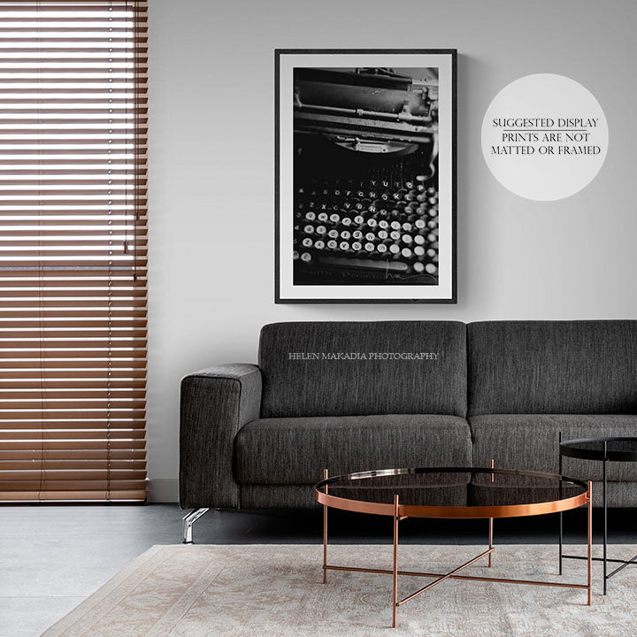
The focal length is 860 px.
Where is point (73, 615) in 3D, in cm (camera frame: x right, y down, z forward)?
(-62, 75, 217)

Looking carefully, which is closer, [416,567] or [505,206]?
[416,567]

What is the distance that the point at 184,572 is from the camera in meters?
2.57

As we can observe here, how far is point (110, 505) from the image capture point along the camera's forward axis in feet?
12.8

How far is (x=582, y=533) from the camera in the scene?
3182 millimetres

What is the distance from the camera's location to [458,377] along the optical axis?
363cm

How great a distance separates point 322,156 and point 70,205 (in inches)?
47.5

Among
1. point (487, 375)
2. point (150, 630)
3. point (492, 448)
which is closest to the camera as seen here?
point (150, 630)

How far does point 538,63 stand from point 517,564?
2429 mm

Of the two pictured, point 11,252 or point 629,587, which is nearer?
point 629,587

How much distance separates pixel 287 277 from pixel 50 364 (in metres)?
1.18

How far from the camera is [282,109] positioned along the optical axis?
4031mm

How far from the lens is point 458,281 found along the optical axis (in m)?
4.02

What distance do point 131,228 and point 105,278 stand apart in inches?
10.3

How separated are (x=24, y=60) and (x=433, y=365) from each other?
2.39 m

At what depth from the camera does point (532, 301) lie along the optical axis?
400cm

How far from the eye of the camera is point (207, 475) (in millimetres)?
3088

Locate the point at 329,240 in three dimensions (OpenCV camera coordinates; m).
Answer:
(0.05, -0.36, 4.02)

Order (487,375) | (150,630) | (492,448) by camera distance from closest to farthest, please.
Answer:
1. (150,630)
2. (492,448)
3. (487,375)

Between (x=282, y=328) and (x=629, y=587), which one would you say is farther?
(x=282, y=328)

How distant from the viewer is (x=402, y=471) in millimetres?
2523

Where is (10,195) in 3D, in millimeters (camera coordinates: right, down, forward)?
(-1450, -576, 4055)

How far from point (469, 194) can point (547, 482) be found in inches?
78.4
